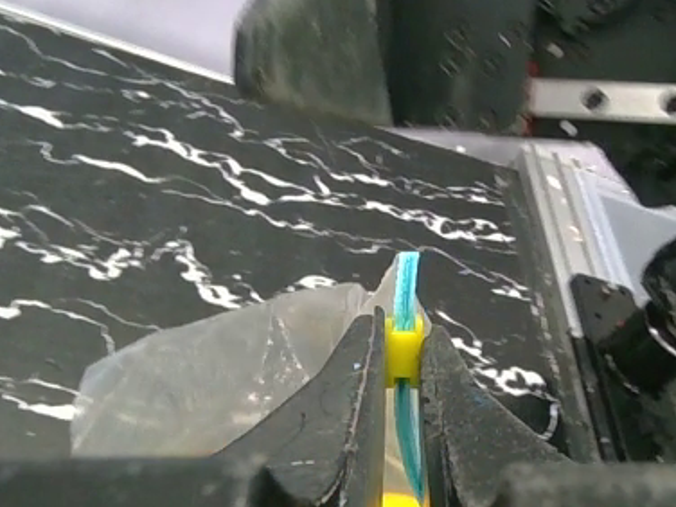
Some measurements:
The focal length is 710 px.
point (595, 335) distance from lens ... 0.584 m
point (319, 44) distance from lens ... 0.149 m
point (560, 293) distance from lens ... 0.617 m
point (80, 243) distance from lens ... 0.467 m
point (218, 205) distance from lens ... 0.535 m
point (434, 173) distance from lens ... 0.668 m
